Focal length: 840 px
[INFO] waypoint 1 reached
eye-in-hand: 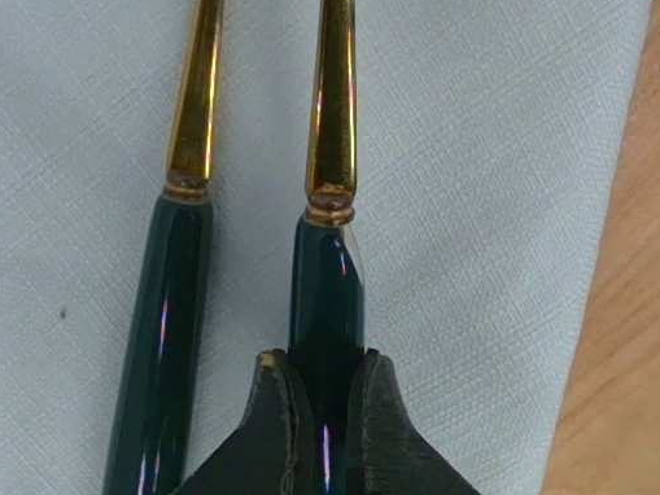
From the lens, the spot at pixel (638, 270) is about 159 mm away.
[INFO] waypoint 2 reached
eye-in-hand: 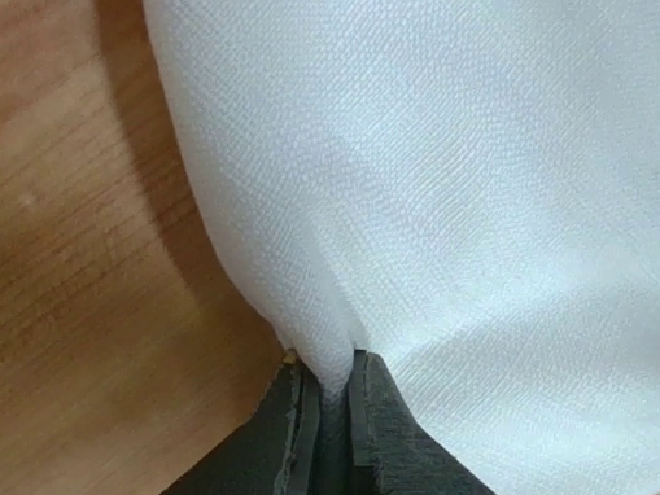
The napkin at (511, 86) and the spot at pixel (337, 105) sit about 36 mm from each other.
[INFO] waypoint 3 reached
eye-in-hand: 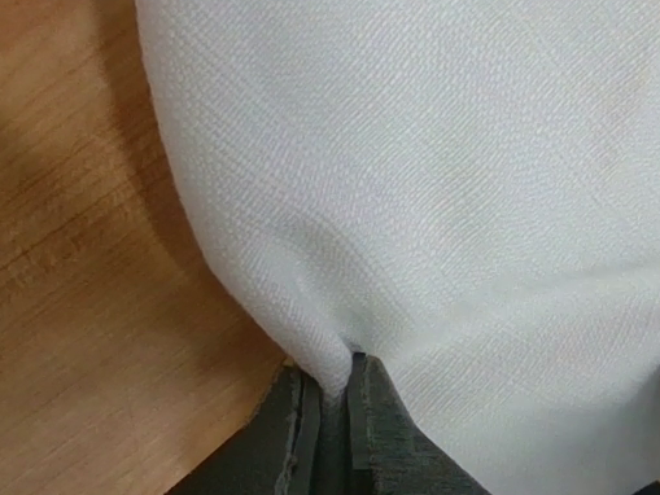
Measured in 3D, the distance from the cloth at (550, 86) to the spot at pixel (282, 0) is 53 mm.
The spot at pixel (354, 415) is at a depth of 110 mm.
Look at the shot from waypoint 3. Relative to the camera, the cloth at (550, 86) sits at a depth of 145 mm.
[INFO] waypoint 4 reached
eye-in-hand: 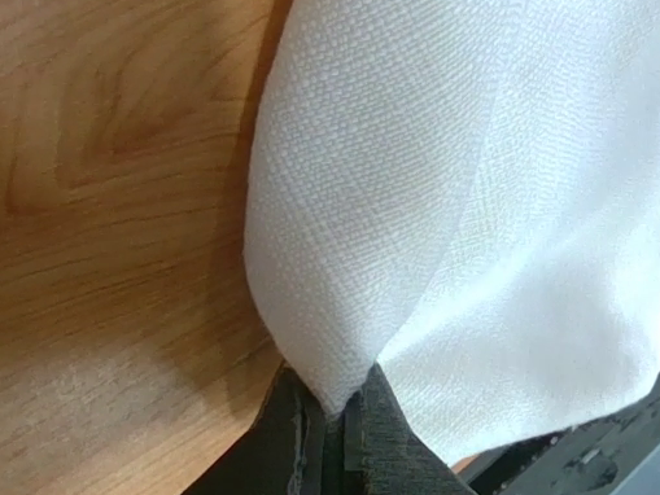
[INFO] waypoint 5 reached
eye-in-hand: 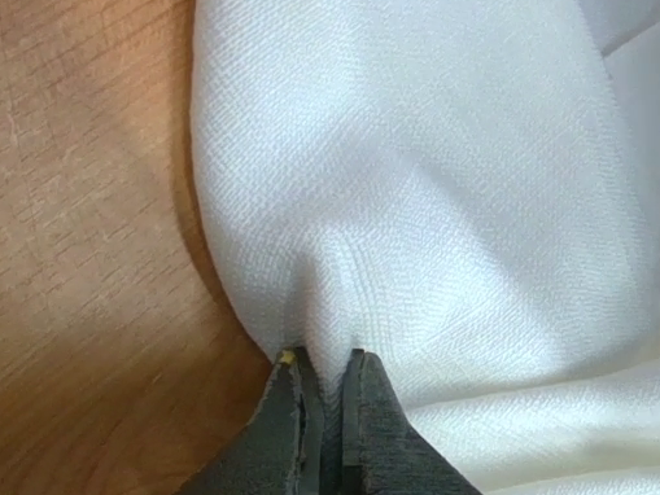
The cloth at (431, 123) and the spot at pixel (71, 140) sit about 68 mm from each other.
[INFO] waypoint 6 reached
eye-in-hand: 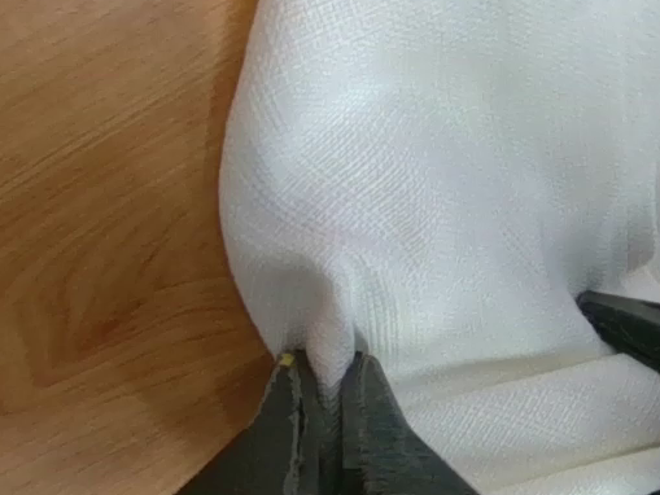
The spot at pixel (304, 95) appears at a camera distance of 130 mm.
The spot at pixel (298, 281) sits 138 mm from the camera.
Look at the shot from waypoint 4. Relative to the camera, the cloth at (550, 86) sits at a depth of 151 mm.
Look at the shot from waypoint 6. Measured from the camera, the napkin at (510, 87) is 155 mm away.
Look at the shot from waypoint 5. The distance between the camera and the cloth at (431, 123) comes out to 162 mm.
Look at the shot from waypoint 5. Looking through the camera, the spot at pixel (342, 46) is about 149 mm away.
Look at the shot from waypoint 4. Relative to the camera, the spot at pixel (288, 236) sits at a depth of 122 mm.
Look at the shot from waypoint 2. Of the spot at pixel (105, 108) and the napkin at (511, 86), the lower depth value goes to the spot at pixel (105, 108).
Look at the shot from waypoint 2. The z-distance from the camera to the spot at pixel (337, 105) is 140 mm.
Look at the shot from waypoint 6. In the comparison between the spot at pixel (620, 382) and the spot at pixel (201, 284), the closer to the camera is the spot at pixel (201, 284).
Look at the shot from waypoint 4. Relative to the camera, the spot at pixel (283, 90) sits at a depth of 116 mm.
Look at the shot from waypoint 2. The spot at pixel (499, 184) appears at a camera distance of 159 mm.
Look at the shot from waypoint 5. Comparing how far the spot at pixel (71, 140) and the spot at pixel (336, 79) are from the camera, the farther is the spot at pixel (336, 79).
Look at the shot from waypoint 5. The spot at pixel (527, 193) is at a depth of 174 mm.
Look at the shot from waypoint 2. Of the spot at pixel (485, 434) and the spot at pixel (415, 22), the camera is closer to the spot at pixel (415, 22).
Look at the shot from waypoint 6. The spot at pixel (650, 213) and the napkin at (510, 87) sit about 56 mm from each other.
